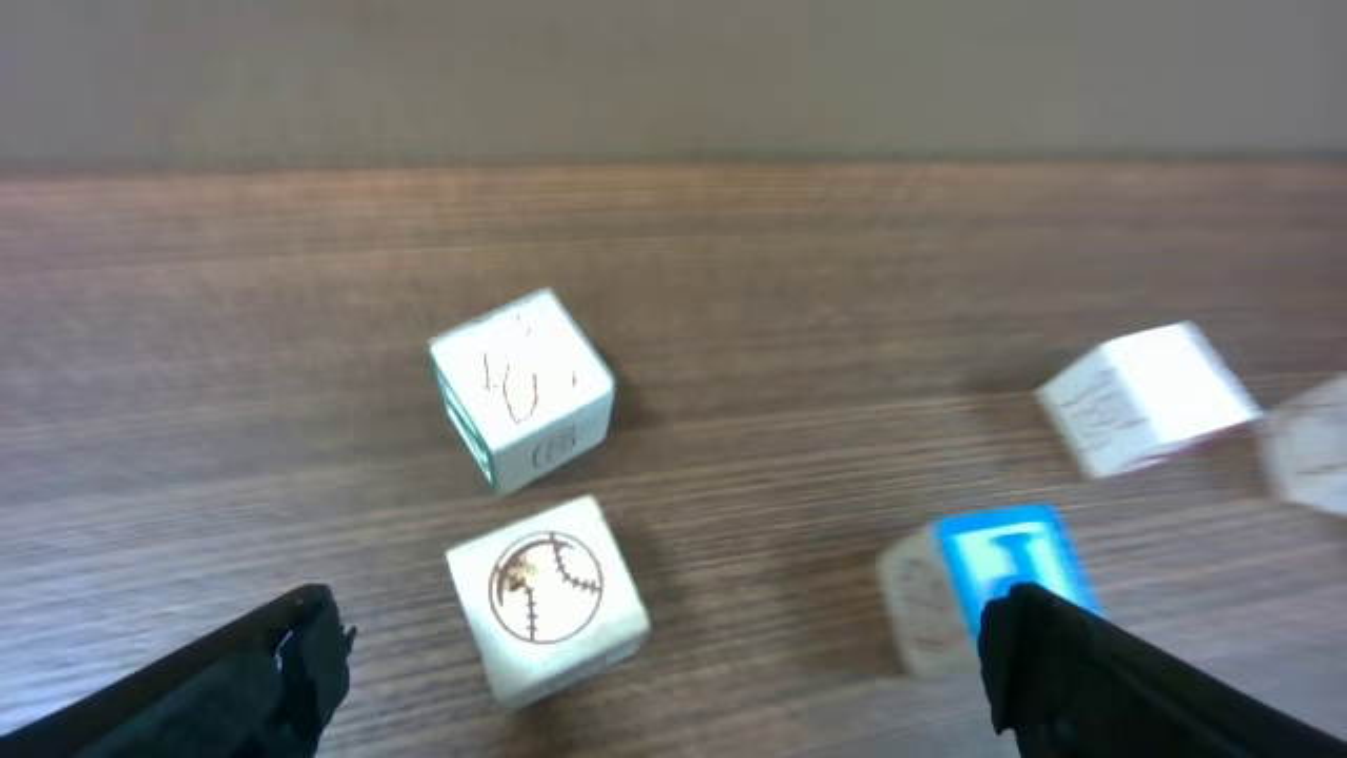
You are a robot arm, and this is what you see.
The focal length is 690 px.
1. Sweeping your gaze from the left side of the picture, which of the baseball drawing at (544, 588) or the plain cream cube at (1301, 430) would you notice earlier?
The baseball drawing.
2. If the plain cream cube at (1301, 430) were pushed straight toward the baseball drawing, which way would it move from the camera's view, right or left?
Left.
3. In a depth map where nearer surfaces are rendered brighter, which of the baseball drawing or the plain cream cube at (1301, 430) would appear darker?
The plain cream cube.
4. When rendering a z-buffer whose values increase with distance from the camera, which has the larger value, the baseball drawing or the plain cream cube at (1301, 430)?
The plain cream cube.
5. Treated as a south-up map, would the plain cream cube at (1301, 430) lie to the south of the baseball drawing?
Yes.
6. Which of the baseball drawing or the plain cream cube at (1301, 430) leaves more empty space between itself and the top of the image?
The baseball drawing.
